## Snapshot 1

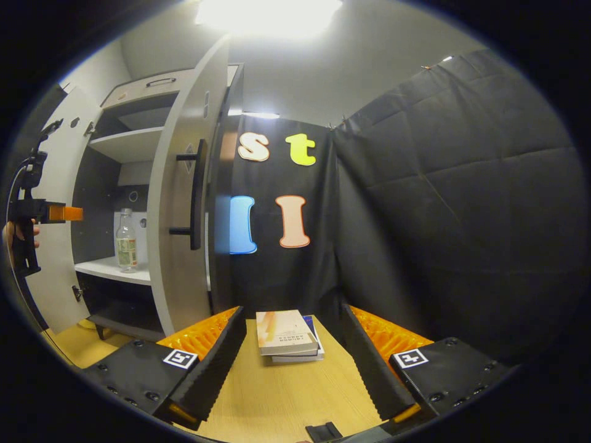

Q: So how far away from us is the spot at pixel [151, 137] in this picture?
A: 43.3 cm
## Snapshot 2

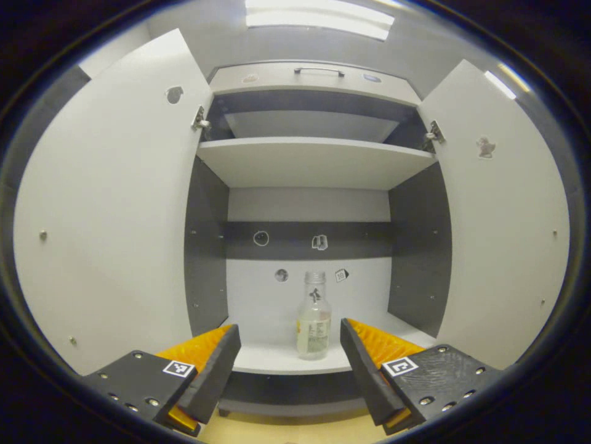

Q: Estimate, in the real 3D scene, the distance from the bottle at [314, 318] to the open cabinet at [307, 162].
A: 36.0 cm
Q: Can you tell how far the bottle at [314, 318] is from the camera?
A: 31.1 cm
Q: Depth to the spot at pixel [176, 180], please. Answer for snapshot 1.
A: 20.6 cm
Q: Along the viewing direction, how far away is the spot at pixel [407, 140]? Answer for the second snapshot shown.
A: 43.1 cm
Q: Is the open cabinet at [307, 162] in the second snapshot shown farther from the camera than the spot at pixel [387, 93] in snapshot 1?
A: no
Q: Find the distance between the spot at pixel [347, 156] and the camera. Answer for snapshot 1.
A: 110.9 cm
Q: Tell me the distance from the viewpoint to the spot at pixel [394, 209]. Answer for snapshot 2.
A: 56.3 cm
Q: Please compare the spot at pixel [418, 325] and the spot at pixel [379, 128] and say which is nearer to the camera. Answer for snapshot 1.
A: the spot at pixel [418, 325]
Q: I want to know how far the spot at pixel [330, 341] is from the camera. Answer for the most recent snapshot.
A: 39.0 cm
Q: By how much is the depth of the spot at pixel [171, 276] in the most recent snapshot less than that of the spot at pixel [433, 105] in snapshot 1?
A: 28.3 cm
